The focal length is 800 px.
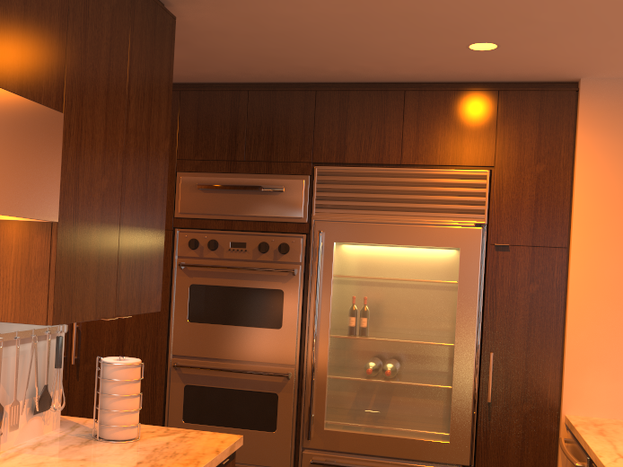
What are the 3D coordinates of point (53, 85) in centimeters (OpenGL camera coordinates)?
(-73, 42, -224)

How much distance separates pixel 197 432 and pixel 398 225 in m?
1.69

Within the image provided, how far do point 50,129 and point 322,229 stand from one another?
2251mm

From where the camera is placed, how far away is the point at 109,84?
102 inches

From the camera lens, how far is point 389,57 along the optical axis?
383 centimetres

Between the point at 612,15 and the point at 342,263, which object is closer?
the point at 612,15

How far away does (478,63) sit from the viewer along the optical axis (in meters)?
3.88

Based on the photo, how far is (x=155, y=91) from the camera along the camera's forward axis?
3.00 metres

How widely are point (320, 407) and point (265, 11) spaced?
212 cm

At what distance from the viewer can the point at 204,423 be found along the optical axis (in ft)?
14.4

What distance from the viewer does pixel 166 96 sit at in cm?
312

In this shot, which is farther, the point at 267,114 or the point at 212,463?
the point at 267,114

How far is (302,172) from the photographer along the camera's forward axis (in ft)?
14.3

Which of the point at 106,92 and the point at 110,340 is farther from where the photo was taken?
the point at 110,340

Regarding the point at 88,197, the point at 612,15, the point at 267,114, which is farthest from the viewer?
the point at 267,114

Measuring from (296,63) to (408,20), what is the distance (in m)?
0.88

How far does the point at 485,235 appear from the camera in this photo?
4179 mm

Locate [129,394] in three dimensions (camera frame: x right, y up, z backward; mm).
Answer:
(-655, -581, -2816)

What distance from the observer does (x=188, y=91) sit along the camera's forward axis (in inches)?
177

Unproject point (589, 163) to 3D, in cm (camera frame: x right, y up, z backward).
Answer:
(137, 35, -408)

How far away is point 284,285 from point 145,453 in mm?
1790

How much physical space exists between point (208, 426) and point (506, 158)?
215 centimetres

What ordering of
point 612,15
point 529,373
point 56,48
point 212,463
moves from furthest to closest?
point 529,373 > point 612,15 > point 212,463 > point 56,48
